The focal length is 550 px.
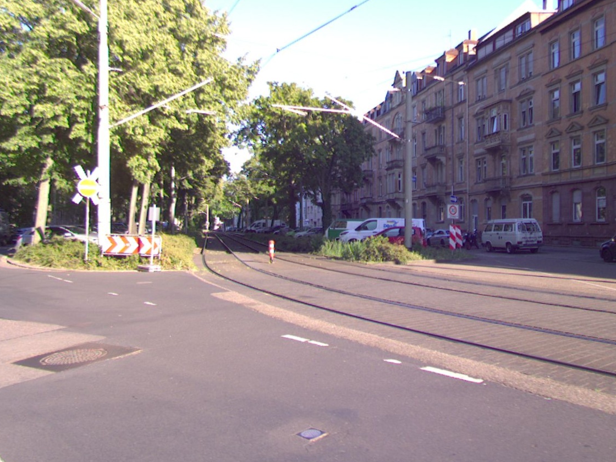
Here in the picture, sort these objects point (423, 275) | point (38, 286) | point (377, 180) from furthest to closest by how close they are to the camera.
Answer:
point (377, 180) → point (423, 275) → point (38, 286)

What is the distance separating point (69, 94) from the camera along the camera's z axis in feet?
71.1

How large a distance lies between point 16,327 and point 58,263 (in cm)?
1209

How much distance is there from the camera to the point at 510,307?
1012 cm

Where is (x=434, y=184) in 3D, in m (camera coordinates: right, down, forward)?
(13.30, -4.70, 56.24)

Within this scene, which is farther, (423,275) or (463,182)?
(463,182)

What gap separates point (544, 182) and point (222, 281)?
29.2 meters

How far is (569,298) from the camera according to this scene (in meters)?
11.4

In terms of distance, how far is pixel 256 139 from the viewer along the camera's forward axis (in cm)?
6044

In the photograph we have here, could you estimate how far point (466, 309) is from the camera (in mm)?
9951

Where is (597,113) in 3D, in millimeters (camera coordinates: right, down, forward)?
(17888, -7100, 31808)

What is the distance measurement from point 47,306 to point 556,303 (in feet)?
32.6

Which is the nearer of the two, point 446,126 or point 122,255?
point 122,255

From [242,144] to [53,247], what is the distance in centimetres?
3492

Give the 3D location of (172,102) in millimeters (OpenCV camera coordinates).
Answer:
(-5934, -5574, 25258)

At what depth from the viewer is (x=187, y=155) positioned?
120 feet

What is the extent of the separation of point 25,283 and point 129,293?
191 inches

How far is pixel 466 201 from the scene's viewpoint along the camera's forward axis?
162 feet

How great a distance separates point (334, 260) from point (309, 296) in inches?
443

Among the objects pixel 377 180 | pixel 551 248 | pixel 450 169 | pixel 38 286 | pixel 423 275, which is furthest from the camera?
pixel 377 180

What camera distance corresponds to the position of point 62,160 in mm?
24168

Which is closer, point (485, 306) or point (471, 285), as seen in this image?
point (485, 306)

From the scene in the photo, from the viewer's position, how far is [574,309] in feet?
32.5
